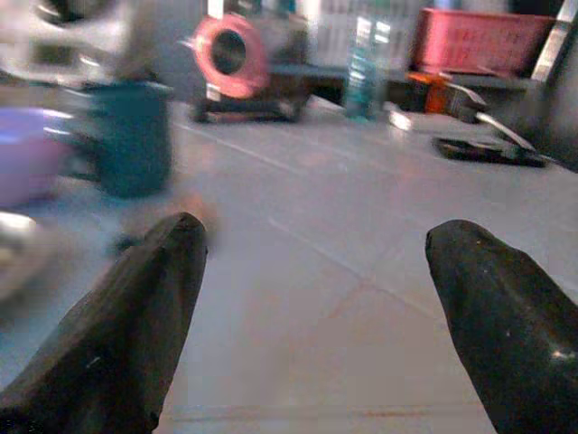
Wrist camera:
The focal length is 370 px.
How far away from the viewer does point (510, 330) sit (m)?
I'd estimate 0.065 metres.

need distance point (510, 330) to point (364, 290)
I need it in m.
About 0.145 metres, straight-line.

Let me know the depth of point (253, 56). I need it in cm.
It's roughly 65.9 centimetres from the lens.

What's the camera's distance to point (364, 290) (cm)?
Around 20.7 centimetres.

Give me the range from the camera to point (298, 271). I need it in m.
Depth: 0.220 metres.

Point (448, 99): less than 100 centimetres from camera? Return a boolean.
true

